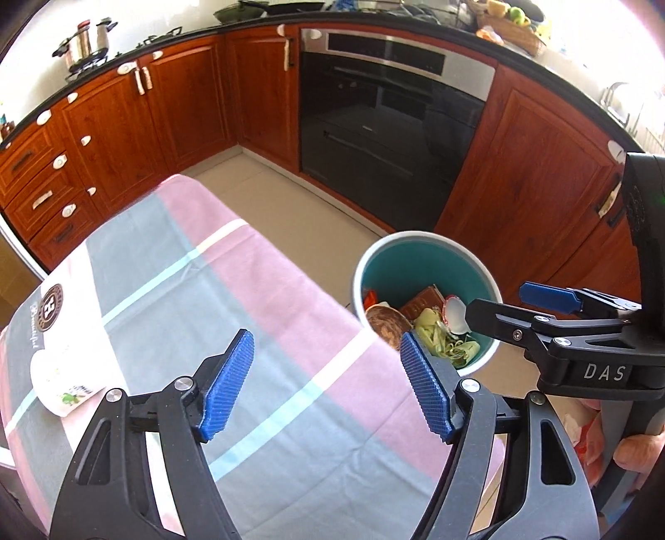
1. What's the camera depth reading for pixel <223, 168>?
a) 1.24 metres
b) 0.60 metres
a
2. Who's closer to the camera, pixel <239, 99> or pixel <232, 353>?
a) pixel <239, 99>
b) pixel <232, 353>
b
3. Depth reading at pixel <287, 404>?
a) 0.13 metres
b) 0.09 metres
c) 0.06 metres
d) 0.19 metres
d
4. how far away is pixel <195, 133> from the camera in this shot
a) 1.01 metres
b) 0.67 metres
a
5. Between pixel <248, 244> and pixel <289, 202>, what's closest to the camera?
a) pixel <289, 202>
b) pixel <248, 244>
b
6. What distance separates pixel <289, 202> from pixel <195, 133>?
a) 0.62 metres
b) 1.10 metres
a
